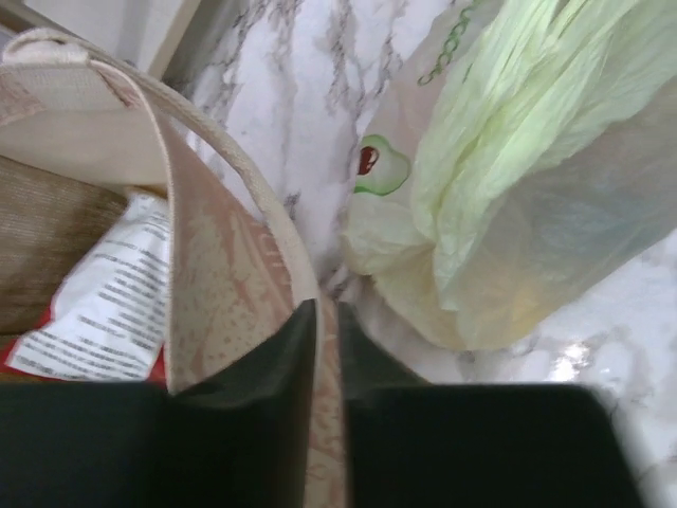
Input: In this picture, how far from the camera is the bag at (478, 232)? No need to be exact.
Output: 160 mm.
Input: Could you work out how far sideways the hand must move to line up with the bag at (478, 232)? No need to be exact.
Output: 60 mm right.
